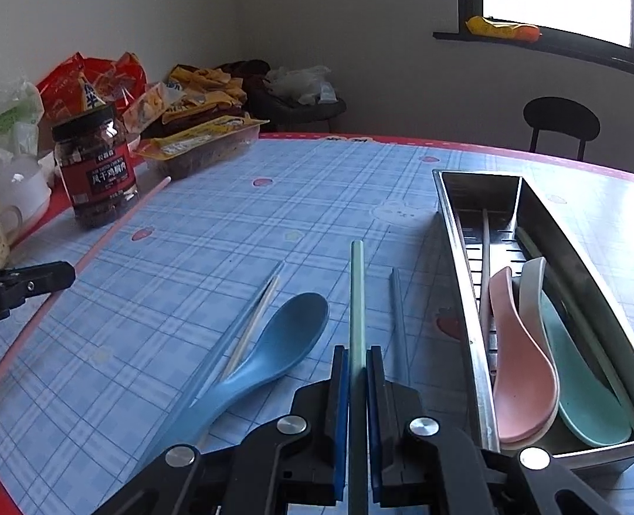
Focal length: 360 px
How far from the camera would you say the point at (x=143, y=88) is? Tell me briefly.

The camera is separated from the point at (x=143, y=88) by 732 mm.

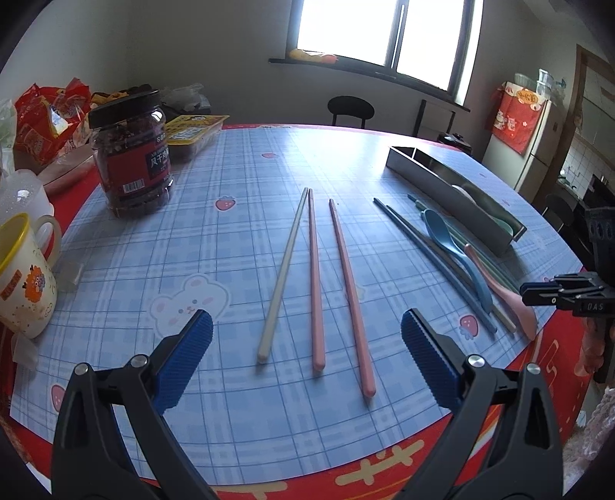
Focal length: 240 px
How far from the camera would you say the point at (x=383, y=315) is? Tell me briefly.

The camera is separated from the point at (x=383, y=315) by 179 mm.

